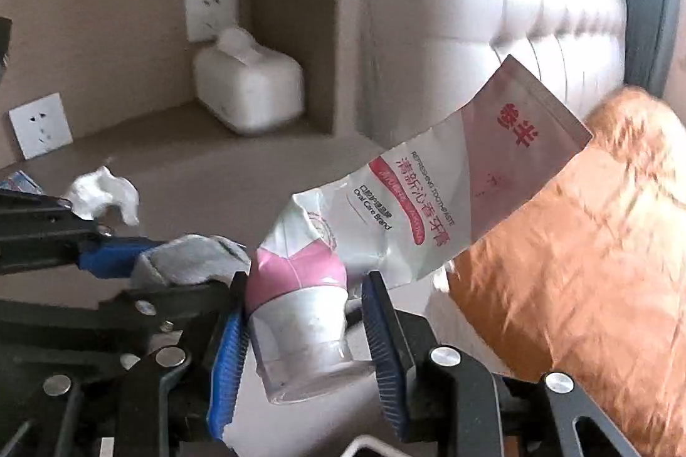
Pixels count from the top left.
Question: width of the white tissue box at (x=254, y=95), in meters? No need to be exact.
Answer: 0.10 m.

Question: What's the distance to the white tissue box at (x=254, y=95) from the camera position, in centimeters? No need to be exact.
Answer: 47 cm.

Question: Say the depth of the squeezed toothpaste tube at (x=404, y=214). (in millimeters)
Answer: 133 mm.

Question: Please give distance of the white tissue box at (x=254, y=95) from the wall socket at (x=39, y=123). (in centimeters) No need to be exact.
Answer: 33 cm.

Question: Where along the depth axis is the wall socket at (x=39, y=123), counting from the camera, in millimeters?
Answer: 464 mm.

